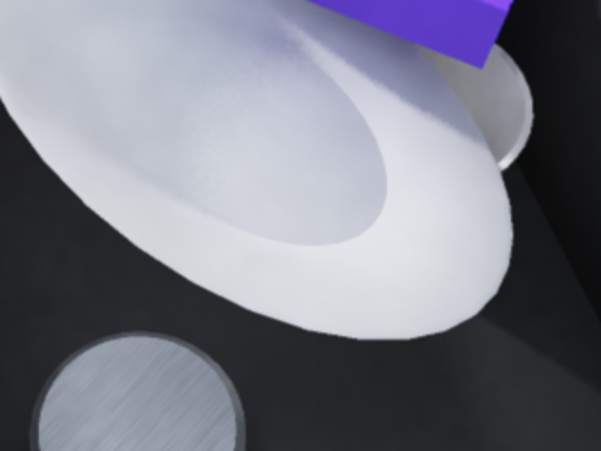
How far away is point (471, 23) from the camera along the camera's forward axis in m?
0.448

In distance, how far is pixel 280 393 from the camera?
1.655ft

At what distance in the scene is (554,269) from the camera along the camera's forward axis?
21.50 inches

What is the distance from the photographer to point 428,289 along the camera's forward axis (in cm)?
40.1

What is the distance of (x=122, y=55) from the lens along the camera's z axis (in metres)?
0.413

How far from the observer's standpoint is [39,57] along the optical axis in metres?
0.375

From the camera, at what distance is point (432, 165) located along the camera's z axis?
46.2 centimetres

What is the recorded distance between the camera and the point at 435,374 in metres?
0.516
